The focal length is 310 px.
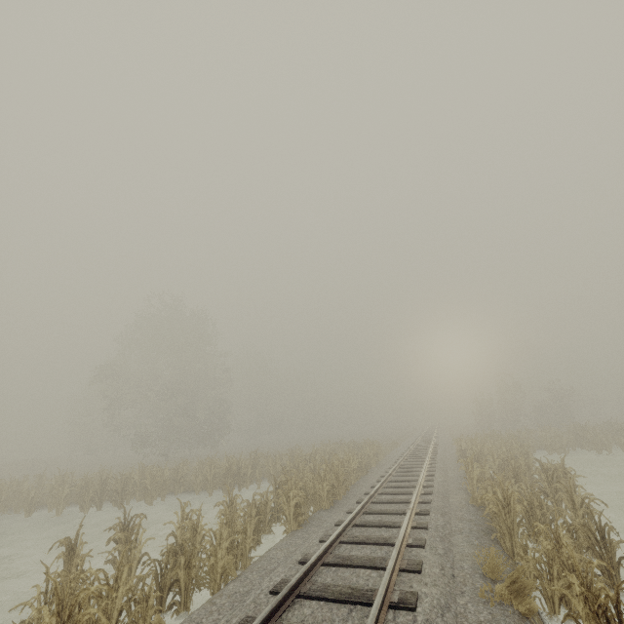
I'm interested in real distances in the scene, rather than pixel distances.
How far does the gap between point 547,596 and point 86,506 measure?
19.4 metres

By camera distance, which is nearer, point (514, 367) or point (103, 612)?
point (103, 612)

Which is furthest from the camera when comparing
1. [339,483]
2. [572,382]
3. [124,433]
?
[572,382]

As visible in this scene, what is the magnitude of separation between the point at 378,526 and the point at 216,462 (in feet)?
49.6

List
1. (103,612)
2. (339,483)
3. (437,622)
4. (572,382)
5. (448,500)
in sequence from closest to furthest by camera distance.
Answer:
(437,622) → (103,612) → (448,500) → (339,483) → (572,382)

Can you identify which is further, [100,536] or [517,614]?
[100,536]

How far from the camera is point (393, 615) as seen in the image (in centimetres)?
464

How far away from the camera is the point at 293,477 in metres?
11.5

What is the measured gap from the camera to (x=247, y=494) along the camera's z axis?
1764cm

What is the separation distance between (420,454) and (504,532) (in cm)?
1575

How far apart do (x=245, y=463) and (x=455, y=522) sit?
14.3 metres

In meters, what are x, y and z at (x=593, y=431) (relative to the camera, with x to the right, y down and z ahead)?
(19.13, 8.12, 21.22)

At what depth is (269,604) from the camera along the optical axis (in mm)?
4750

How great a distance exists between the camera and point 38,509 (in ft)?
59.2

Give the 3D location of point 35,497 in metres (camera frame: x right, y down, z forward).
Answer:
(-14.69, 9.87, 16.58)

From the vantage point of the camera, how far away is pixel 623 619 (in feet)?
12.7

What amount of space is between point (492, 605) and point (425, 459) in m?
15.7

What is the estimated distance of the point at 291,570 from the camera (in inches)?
249

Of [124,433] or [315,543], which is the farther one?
[124,433]
